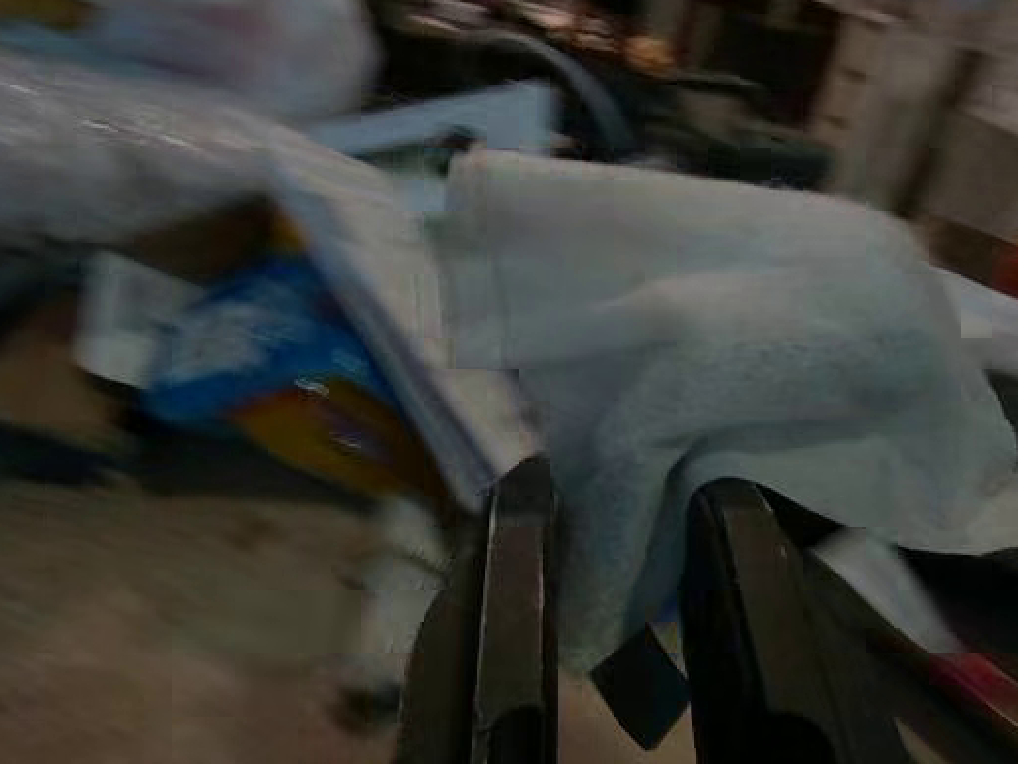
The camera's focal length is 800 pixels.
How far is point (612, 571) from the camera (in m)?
0.094
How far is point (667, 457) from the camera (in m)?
0.098
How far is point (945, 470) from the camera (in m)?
0.107
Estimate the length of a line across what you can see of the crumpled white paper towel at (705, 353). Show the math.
Actual size ≈ 6.1 cm
Edge pixels: (531, 411), (941, 276)
Apparent size = sqrt((941 - 531)^2 + (411 - 276)^2) = 432 px
